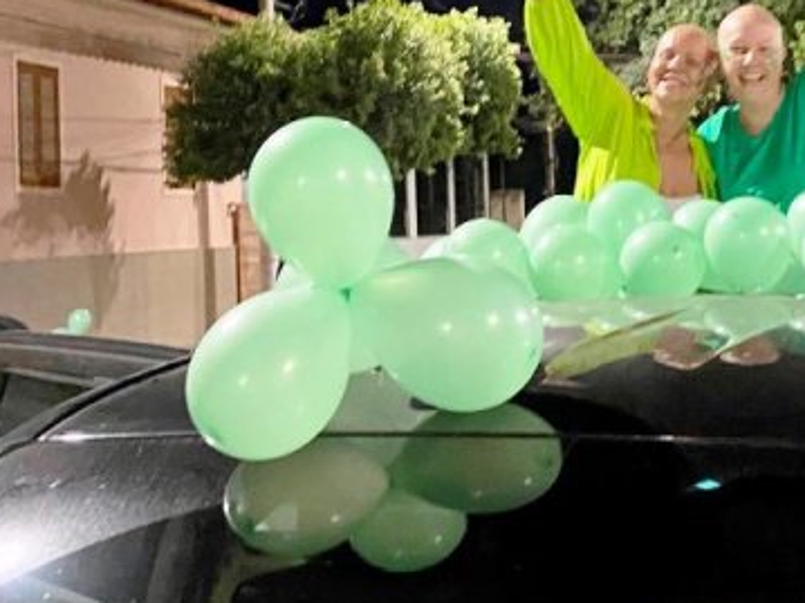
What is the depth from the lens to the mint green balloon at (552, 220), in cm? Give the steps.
Edges: (521, 239), (584, 202)
Physical span across the line of sight: about 17.4 cm
Apparent span = sqrt((584 - 521)^2 + (239 - 202)^2) = 73 px
Focal length: about 1500 px
Distance from the camera = focal length * physical span / apparent span = 1500 * 17.4 / 73 = 357.5 cm
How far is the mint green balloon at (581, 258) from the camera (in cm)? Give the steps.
Edges: (531, 264), (617, 264)
Physical span across the line of sight: about 18.4 cm
Apparent span = 617 - 531 = 86 px
Distance from the camera = focal length * physical span / apparent span = 1500 * 18.4 / 86 = 320.9 cm
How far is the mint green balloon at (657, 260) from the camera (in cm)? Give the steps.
Edges: (619, 261), (704, 261)
Physical span across the line of sight: about 18.5 cm
Apparent span = 704 - 619 = 85 px
Distance from the camera = focal length * physical span / apparent span = 1500 * 18.5 / 85 = 326.5 cm
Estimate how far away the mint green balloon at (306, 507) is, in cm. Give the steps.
Edges: (229, 526), (388, 474)
Physical span across the line of sight: about 22.7 cm
Apparent span = sqrt((388 - 229)^2 + (526 - 474)^2) = 167 px
Distance from the camera = focal length * physical span / apparent span = 1500 * 22.7 / 167 = 203.9 cm
